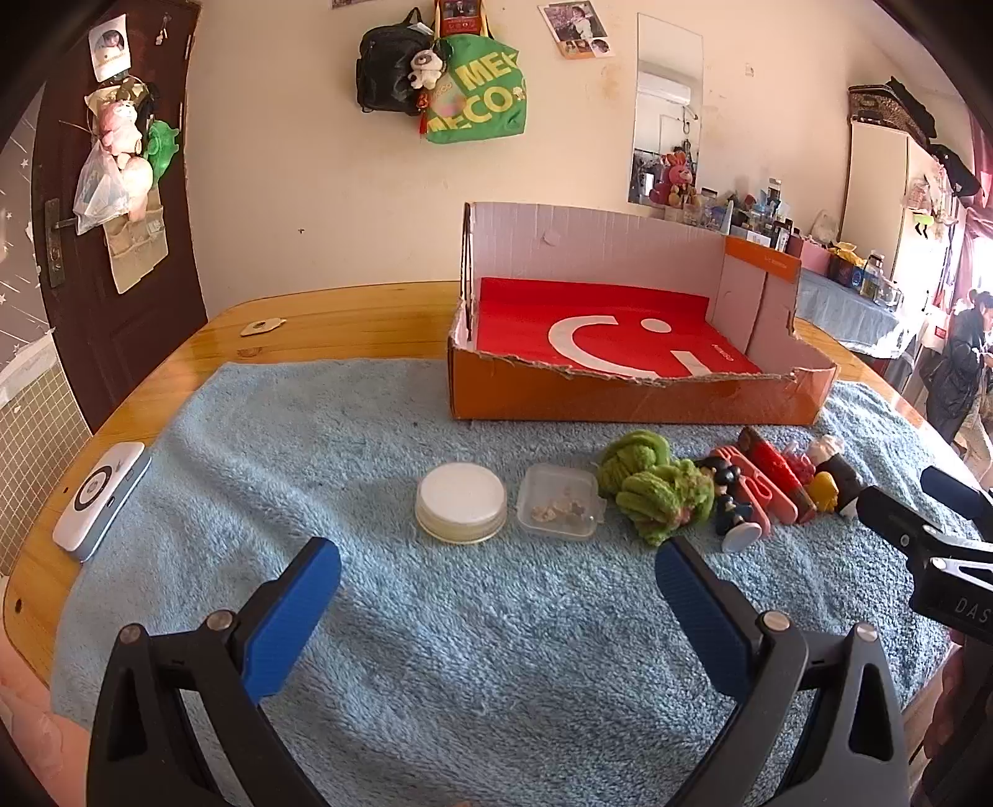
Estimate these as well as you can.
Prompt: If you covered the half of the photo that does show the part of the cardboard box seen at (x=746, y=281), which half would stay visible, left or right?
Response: left

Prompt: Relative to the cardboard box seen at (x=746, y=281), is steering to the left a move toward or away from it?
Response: away from

